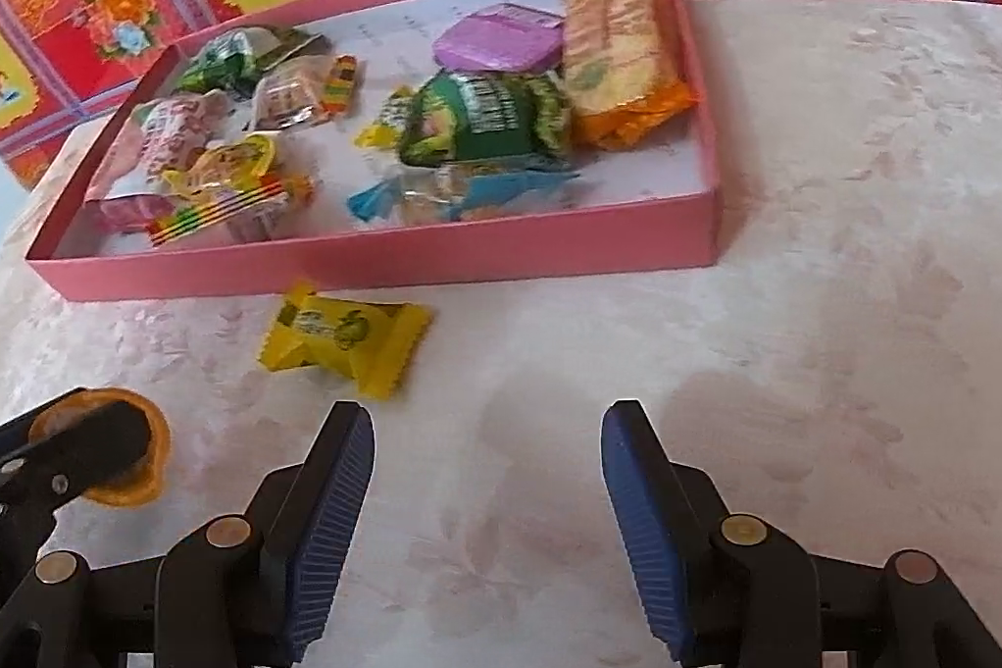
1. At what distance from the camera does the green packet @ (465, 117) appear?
About 17.8 cm.
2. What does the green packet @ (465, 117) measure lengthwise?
I'd put the green packet @ (465, 117) at 5.2 cm.
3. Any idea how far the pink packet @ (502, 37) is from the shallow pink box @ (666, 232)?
My estimate is 12.3 cm.
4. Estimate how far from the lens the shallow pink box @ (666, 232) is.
Close to 15.9 cm.
